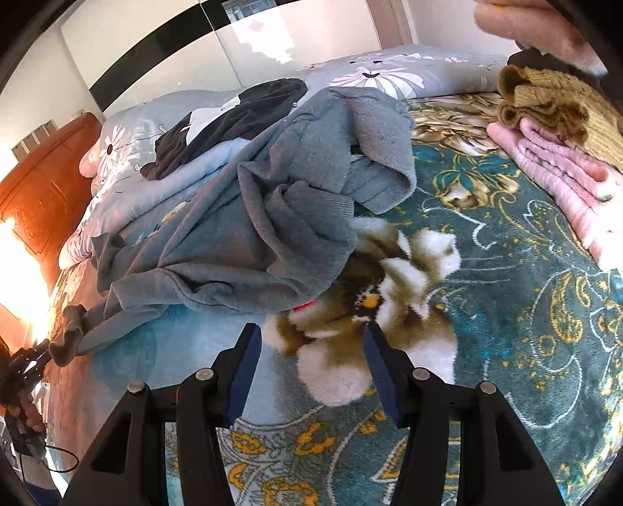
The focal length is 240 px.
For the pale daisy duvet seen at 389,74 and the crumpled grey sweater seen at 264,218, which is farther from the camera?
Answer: the pale daisy duvet
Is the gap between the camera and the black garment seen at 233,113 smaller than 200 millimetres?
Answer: no
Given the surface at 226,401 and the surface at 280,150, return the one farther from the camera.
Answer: the surface at 280,150
